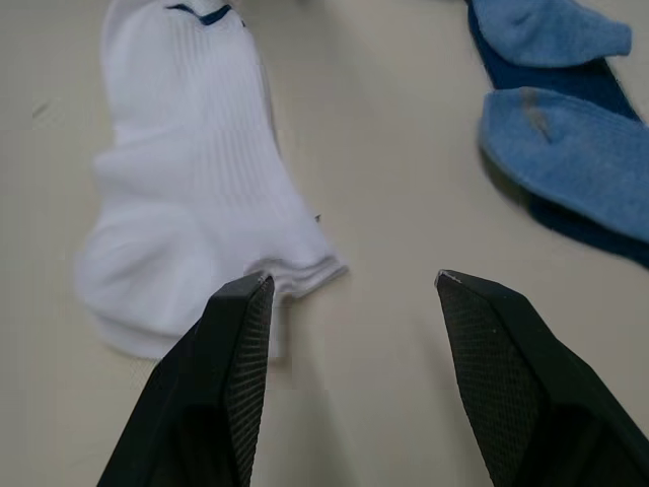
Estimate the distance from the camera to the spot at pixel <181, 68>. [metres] 0.217
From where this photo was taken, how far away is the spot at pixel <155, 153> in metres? 0.188
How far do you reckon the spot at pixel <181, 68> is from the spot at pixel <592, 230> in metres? 0.225
